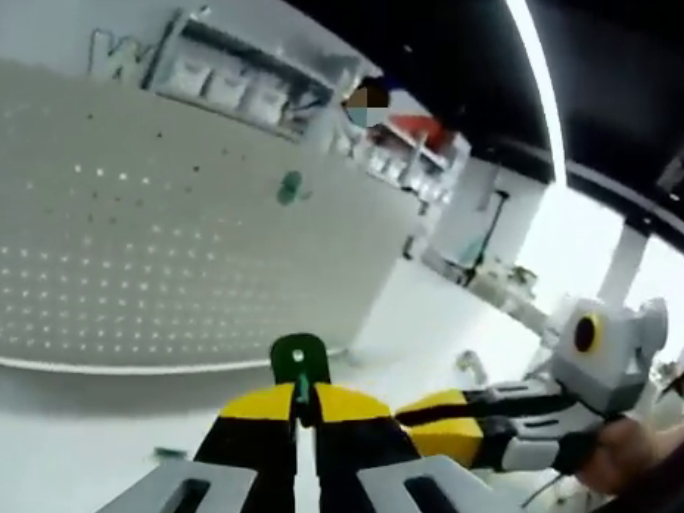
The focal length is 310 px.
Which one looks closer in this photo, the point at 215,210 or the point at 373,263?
the point at 215,210

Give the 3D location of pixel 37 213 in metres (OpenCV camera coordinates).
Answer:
(-0.299, -0.039, 0.199)

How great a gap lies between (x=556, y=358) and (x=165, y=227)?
1.295ft

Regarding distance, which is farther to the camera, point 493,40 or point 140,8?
point 493,40

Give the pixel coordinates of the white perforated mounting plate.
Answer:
(162, 246)

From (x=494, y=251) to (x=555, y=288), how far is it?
1.301 m

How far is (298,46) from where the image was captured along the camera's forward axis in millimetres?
2636

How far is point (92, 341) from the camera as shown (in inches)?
11.75

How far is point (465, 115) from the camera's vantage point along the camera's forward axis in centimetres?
404.5

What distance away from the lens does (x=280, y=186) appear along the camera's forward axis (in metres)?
0.388

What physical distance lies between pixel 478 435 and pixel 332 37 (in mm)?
3643

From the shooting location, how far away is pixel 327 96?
2859mm

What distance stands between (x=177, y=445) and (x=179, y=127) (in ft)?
1.228

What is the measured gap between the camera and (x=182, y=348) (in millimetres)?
402

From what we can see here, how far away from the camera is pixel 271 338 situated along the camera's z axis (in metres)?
0.516

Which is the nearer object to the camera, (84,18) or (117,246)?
(117,246)

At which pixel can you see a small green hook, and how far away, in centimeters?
[298,357], 12.8 centimeters

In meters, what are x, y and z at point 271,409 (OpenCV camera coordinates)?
(-0.019, 0.046, 0.084)

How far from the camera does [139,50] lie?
1.712 metres
